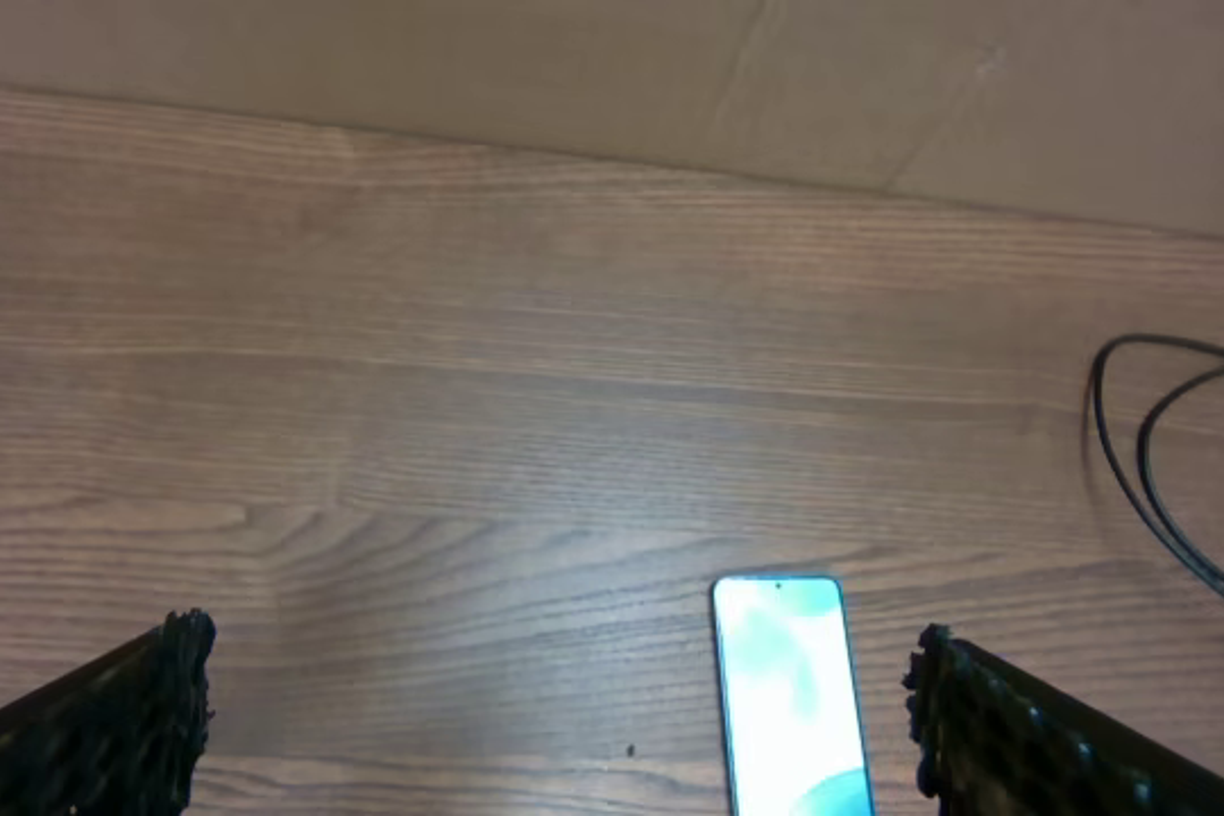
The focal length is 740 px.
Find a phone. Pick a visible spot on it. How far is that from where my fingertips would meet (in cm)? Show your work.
Where the fingertips would meet: pixel (565, 670), depth ≈ 9.5 cm
Phone: pixel (785, 656), depth ≈ 40.3 cm
Forward = object depth - fingertip depth = 40.3 - 9.5 = 30.8 cm
Right of the fingertips ≈ 11.7 cm
Down from the fingertips ≈ 10.1 cm
Straight-line distance = √(forward² + right² + down²) = √(30.8² + 11.7² + 10.1²) = 34.5 cm
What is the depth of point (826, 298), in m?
0.494
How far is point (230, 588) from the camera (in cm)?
38.0
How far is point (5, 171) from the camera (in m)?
0.440
